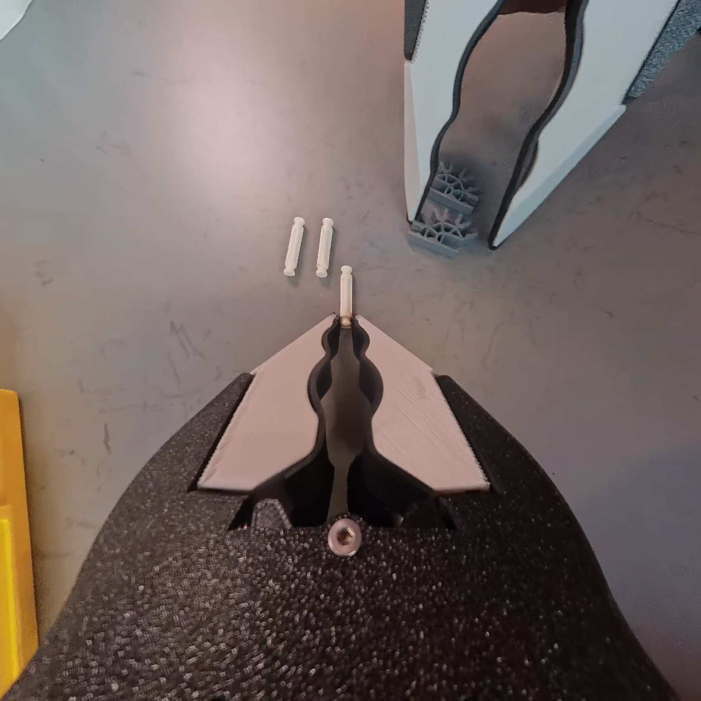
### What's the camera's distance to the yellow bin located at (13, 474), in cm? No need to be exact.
Looks like 13 centimetres.

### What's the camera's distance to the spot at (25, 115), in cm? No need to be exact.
Looks like 18 centimetres.

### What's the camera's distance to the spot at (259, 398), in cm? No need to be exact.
Looks like 9 centimetres.

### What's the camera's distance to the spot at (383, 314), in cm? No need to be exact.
Looks like 16 centimetres.

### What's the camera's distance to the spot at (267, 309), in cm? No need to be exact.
Looks like 16 centimetres.

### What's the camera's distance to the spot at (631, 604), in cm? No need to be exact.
Looks like 13 centimetres.

